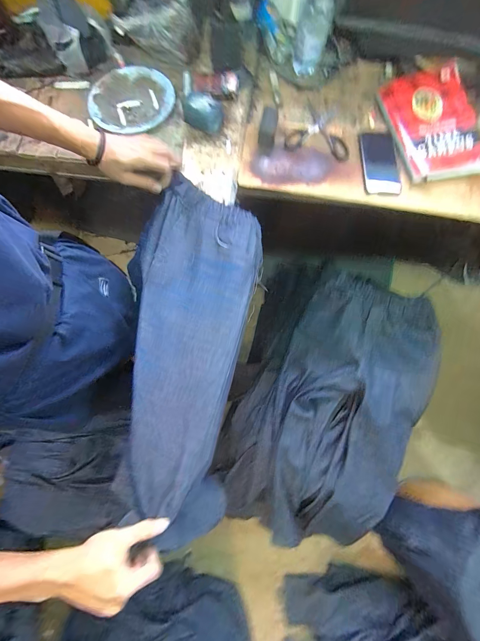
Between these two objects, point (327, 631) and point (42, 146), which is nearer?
point (42, 146)

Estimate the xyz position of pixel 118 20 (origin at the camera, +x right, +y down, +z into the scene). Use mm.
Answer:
(-272, -674, 619)

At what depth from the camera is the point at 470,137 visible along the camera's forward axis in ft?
1.933

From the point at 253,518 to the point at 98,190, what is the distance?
66.31 inches

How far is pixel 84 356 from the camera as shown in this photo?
465 mm

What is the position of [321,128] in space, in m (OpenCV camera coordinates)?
(0.186, -0.438, 0.627)

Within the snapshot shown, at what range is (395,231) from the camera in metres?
1.372

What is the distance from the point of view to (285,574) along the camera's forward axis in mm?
1170

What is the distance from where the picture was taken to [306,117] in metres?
0.636

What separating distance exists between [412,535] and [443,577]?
117 mm

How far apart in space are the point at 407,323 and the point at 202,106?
0.775 m

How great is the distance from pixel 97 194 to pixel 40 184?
0.253 metres

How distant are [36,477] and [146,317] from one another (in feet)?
2.287

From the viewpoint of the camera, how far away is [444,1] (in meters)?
0.742

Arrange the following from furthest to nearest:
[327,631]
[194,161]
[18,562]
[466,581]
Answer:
[327,631]
[466,581]
[194,161]
[18,562]

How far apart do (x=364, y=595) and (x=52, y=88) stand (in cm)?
192.0

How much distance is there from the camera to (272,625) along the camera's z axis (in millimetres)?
1105

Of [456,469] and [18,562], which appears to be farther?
[456,469]

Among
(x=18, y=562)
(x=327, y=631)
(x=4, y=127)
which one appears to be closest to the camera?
(x=18, y=562)

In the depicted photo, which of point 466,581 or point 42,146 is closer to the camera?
point 42,146

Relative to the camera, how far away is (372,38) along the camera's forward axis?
645 millimetres

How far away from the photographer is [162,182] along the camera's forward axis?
53.2 centimetres

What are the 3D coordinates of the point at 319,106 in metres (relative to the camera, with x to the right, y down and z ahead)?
(0.184, -0.494, 0.637)
